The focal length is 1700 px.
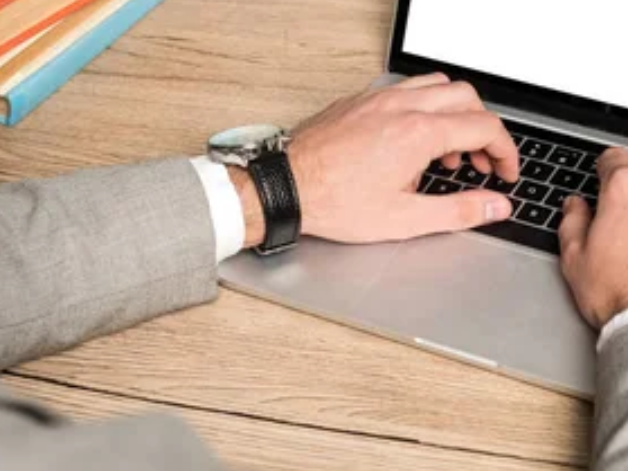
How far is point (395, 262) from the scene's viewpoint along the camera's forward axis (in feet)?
4.22

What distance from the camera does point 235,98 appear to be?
1.49 metres

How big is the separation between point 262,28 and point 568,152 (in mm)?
346

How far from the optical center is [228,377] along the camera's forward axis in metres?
1.19

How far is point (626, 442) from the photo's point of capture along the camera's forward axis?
1047mm

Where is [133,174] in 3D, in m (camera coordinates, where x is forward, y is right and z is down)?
(1.29, -0.14, -0.05)

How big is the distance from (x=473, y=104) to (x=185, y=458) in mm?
631

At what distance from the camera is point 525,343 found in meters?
1.19

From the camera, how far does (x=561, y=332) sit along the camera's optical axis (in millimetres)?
1204

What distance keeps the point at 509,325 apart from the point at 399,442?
0.14m

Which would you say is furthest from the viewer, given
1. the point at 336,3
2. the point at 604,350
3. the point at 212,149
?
the point at 336,3

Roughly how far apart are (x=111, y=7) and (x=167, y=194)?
0.34 meters

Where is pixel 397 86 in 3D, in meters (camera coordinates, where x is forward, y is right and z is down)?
(1.39, 0.07, -0.12)

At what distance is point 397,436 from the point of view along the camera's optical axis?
1.14m

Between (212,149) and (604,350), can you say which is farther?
(212,149)

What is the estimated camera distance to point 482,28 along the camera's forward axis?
4.81 feet

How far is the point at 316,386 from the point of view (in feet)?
3.87

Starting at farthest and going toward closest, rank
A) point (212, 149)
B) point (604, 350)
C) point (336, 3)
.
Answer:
point (336, 3), point (212, 149), point (604, 350)

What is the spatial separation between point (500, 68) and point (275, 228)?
29 cm

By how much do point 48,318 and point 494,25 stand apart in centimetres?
49

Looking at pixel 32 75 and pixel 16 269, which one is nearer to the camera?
pixel 16 269

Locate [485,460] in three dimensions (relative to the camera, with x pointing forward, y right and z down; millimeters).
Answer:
(1114, 112, 147)

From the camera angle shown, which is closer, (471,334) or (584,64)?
(471,334)
